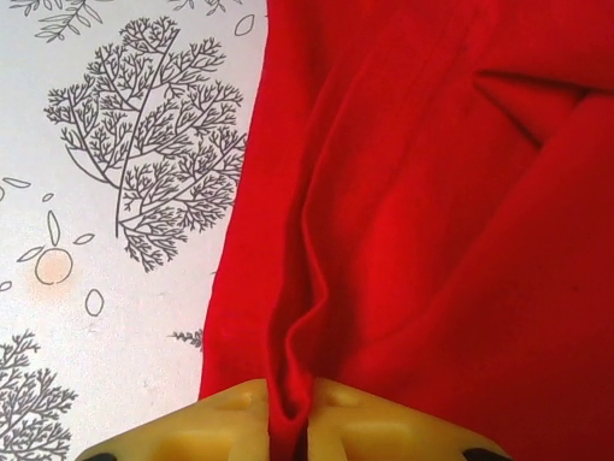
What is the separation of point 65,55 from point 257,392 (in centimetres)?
10.9

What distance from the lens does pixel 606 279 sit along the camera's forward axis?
4.33 inches

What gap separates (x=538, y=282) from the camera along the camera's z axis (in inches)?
4.27

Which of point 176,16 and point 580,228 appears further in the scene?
point 176,16

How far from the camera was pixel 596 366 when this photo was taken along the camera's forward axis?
10.5cm

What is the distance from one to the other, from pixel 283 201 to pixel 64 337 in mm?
60

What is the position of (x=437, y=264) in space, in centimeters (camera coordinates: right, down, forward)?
(3.0, 0.8, 10.9)

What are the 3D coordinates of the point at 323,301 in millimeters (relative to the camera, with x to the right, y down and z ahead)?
(3, 15, 103)

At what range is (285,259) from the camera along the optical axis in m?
0.107

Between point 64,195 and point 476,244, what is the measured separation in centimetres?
10.2

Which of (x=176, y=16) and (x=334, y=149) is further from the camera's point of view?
(x=176, y=16)

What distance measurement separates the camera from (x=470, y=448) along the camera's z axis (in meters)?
0.065

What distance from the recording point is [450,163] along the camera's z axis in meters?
0.118

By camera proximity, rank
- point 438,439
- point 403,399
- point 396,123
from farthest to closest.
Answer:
point 396,123
point 403,399
point 438,439

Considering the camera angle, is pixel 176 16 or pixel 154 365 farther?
pixel 176 16

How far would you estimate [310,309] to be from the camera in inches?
4.02

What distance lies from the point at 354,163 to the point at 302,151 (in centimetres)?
1.3

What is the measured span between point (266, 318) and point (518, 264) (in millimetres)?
58

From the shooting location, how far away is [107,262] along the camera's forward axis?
11.3cm

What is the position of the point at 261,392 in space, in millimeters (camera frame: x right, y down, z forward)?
(-8, 29, 83)

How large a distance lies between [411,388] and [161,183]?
3.07 inches

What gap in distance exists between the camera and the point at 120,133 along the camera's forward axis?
124 mm

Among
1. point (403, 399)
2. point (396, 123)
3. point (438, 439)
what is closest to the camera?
point (438, 439)
